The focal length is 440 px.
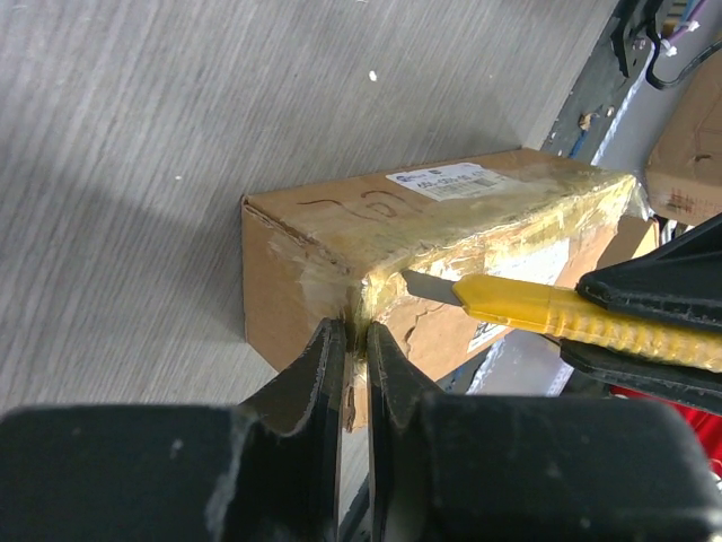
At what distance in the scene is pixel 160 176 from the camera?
14.7 centimetres

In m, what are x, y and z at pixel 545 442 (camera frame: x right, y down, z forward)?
(0.013, 0.012, 0.032)

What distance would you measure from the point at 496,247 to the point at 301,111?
95 millimetres

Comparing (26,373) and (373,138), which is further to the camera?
(373,138)

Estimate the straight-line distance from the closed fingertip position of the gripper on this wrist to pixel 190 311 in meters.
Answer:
0.071

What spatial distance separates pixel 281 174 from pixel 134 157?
0.058 meters

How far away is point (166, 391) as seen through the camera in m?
0.185

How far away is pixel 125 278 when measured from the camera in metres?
0.153

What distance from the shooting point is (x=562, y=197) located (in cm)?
21.4

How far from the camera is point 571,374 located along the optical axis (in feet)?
2.795

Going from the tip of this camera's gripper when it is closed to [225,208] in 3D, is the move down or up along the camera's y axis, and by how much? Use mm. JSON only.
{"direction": "up", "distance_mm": 43}

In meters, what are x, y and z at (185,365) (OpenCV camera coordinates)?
(-0.075, 0.039, 0.187)

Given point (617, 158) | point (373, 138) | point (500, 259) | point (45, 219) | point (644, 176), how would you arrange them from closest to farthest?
point (45, 219) → point (500, 259) → point (373, 138) → point (617, 158) → point (644, 176)

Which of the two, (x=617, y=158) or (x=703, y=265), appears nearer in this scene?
(x=703, y=265)

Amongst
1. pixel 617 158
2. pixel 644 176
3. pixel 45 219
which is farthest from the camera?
pixel 644 176

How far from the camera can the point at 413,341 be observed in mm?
167

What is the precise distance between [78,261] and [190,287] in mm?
41

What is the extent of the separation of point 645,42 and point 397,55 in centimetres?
30.6

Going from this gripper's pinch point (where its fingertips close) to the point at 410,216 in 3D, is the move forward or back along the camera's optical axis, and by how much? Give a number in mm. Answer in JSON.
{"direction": "forward", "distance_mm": 23}

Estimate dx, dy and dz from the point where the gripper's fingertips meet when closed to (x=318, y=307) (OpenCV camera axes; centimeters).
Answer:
(-1.2, -0.6, 0.3)

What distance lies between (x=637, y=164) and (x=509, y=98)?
350mm

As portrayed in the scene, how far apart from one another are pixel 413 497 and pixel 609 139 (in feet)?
1.579

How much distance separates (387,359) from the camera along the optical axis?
0.103m

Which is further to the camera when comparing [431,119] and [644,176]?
[644,176]

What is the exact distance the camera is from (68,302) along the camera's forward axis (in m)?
0.143

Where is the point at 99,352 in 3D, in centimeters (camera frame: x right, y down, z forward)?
(-9.4, 2.8, 15.7)

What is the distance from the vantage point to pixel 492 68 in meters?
0.253
